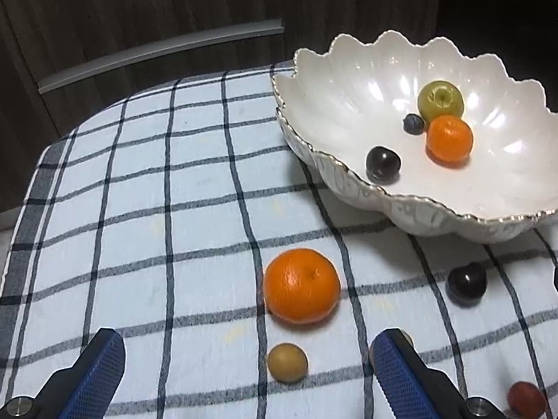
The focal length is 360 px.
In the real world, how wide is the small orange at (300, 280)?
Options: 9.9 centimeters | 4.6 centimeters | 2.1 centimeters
4.6 centimeters
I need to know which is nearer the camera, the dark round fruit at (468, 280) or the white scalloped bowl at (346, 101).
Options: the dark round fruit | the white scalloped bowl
the dark round fruit
